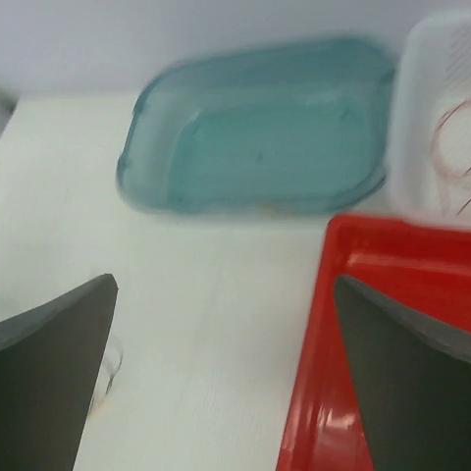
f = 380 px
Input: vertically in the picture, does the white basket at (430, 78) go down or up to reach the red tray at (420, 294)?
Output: down
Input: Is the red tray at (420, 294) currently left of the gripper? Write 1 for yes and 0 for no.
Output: 0
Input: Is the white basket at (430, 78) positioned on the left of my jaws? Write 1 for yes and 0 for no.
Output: 0
